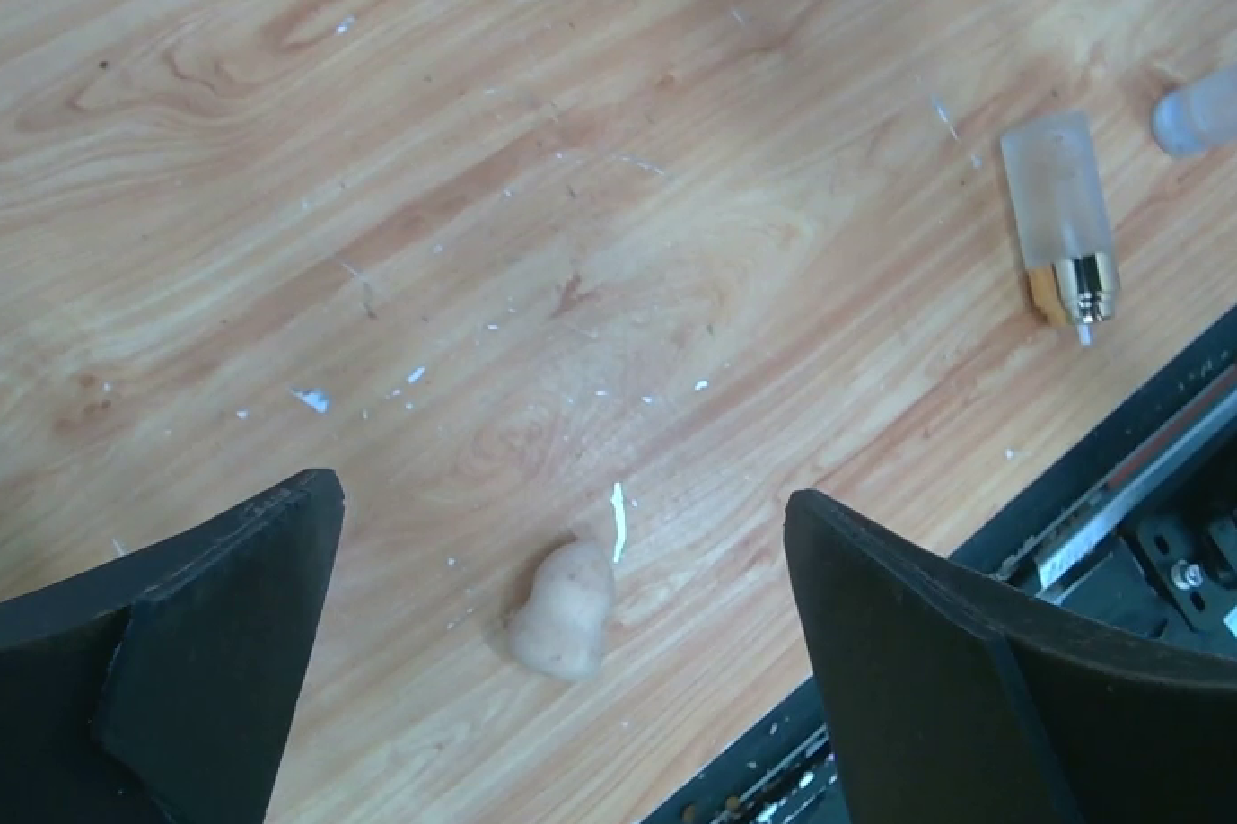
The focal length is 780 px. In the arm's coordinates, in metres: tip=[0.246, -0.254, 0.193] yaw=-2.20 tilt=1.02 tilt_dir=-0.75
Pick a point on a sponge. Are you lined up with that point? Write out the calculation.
Sponge: pixel (566, 605)
Going straight down, the gripper lands at: (482, 501)
Error right in the picture ≈ 0.030 m
Error up in the picture ≈ -0.038 m
Picture right, in the arm's axes = (cos(yaw), sin(yaw)) = (cos(-2.20), sin(-2.20)) = (-0.589, -0.808)
Picture up, in the arm's axes = (-sin(yaw), cos(yaw)) = (0.808, -0.589)
Move = error right × picture right + error up × picture up = 0.030 × (-0.589, -0.808) + (-0.038) × (0.808, -0.589) = (-0.048, -0.002) m
New position = tip + move = (0.246, -0.254) + (-0.048, -0.002) = (0.198, -0.256) m
Length of the move = √((-0.048)² + (-0.002)²) = 0.048 m
Lined up (within 0.02 m)? 0.048 ≥ 0.02, so no
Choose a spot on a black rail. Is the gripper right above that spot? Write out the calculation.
Black rail: pixel (1157, 447)
Going straight down, the gripper lands at: (482, 501)
Error right in the picture ≈ 0.351 m
Error up in the picture ≈ 0.034 m
Picture right, in the arm's axes = (cos(yaw), sin(yaw)) = (cos(-2.20), sin(-2.20)) = (-0.589, -0.808)
Picture up, in the arm's axes = (-sin(yaw), cos(yaw)) = (0.808, -0.589)
Move = error right × picture right + error up × picture up = 0.351 × (-0.589, -0.808) + 0.034 × (0.808, -0.589) = (-0.179, -0.304) m
New position = tip + move = (0.246, -0.254) + (-0.179, -0.304) = (0.067, -0.558) m
Length of the move = √((-0.179)² + (-0.304)²) = 0.353 m
Lined up (within 0.02 m)? 0.353 ≥ 0.02, so no
